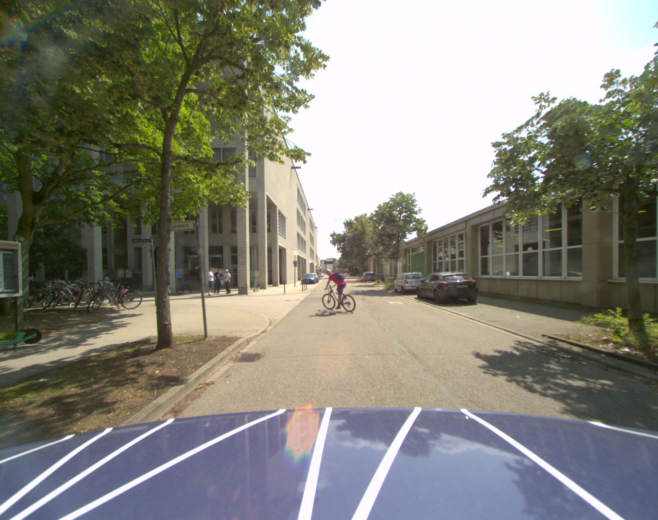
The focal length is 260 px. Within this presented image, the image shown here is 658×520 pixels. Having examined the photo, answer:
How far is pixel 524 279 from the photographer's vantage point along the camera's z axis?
40.6ft

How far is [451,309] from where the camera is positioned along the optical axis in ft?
37.8

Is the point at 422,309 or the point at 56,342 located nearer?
the point at 56,342

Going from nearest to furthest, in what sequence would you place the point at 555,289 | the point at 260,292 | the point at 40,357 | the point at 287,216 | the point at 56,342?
the point at 40,357, the point at 56,342, the point at 555,289, the point at 260,292, the point at 287,216

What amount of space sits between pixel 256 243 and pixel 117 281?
13910 millimetres

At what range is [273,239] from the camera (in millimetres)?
29566

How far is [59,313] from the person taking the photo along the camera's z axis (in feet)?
31.6

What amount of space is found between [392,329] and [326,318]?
8.65 feet

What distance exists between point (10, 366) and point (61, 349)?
3.39 ft

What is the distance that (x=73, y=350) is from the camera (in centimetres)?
538

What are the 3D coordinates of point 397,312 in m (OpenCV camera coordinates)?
(2.87, 2.19, 10.92)

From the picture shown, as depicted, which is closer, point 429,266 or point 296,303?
point 296,303

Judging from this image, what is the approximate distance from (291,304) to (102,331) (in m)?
8.23

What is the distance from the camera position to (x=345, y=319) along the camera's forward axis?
9.52m

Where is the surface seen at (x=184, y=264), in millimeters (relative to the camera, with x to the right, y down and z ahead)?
(-16451, 546, 30190)

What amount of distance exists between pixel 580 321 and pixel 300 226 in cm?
4608

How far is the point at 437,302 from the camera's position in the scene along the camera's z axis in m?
12.2

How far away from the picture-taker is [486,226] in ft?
50.5

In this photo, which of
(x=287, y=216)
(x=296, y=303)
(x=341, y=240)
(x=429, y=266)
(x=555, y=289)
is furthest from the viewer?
(x=341, y=240)

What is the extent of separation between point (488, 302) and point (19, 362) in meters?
16.4

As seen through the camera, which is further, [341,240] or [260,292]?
[341,240]

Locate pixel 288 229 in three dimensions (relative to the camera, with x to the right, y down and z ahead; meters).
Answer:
(-5.50, -4.15, 36.41)

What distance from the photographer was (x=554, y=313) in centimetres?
942
